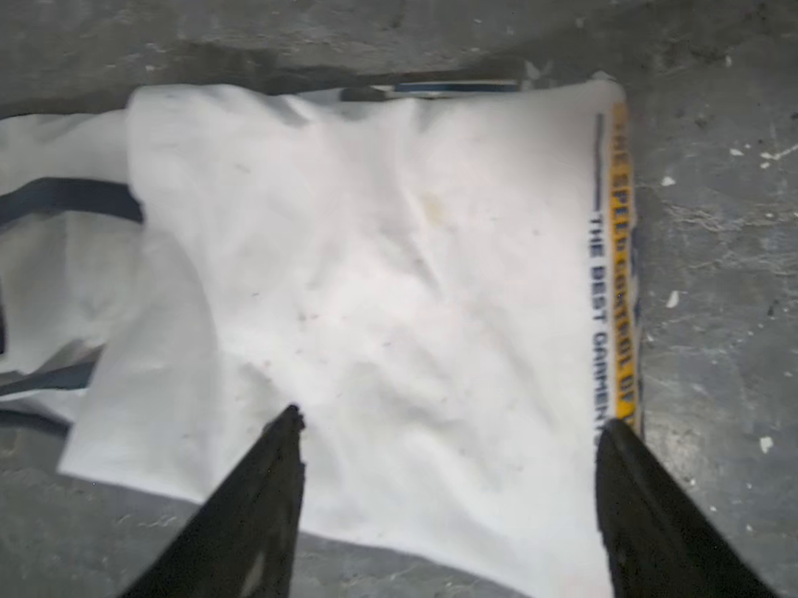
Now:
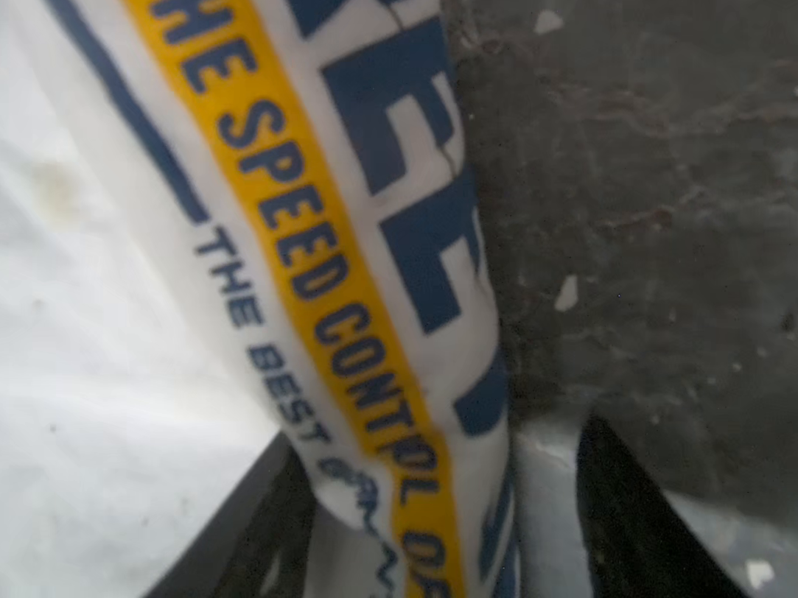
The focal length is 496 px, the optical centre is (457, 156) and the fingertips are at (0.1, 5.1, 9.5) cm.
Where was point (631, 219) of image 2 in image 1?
[702, 265]
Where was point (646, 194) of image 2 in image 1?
[709, 254]
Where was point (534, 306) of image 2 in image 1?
[657, 305]
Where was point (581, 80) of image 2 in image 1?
[681, 205]
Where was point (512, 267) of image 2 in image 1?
[647, 286]
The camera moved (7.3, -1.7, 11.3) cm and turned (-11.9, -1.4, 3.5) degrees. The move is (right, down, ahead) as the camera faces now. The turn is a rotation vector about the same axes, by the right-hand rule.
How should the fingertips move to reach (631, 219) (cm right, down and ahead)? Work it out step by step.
Same point in image 1: (702, 265)
Lens distortion: small
Corrected for the turn = (702, 265) rotated by (11.9, 1.4, -3.5) degrees = (715, 146)
Parallax in x = 715 - 631 = 84 px
Pixels from centre = 715 - 457 = 258 px
Depth = (focal length · move right - pixels from centre · move ahead) / parallax = (496 · 7.3 - 258 · 11.3) / 84 = (3620.8 - 2915.4) / 84 = 705.4 / 84 = 8.4 cm
Right of the camera = (x - centre x) · depth / focal length = (631 - 457) · 8.4 / 496 = 2.9 cm
Down from the camera = (y - centre y) · depth / focal length = (219 - 156) · 8.4 / 496 = 1.1 cm
From the fingertips = (right, down, depth) - fingertips = (2.9, 1.1, 8.4) - (0.1, 5.1, 9.5) = (2.8, -4.0, -1.1) cm
If I closed now, would that point be between the fingertips? no
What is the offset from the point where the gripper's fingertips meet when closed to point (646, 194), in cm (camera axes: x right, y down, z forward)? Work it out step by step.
Same point in image 1: (709, 254)
Lens distortion: small
Corrected for the turn = (709, 254) rotated by (11.9, 1.4, -3.5) degrees = (723, 135)
Parallax in x = 723 - 646 = 77 px
Pixels from centre = 723 - 457 = 266 px
Depth = (focal length · move right - pixels from centre · move ahead) / parallax = (496 · 7.3 - 266 · 11.3) / 77 = (3620.8 - 3005.8) / 77 = 615 / 77 = 8.0 cm
Right of the camera = (x - centre x) · depth / focal length = (646 - 457) · 8.0 / 496 = 3.0 cm
Down from the camera = (y - centre y) · depth / focal length = (194 - 156) · 8.0 / 496 = 0.6 cm
From the fingertips = (right, down, depth) - fingertips = (3.0, 0.6, 8.0) - (0.1, 5.1, 9.5) = (2.9, -4.5, -1.5) cm
If I closed now, would that point be between the fingertips? no
